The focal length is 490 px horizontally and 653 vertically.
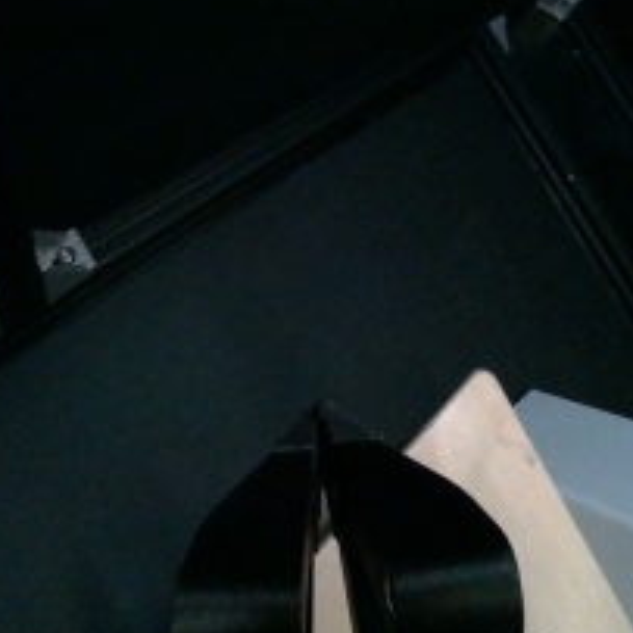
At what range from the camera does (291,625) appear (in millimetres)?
68

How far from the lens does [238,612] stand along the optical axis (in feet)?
0.22

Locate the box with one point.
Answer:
(484,497)

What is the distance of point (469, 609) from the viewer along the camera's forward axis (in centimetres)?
6.9

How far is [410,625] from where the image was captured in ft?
0.23

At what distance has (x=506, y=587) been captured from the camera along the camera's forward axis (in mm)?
70
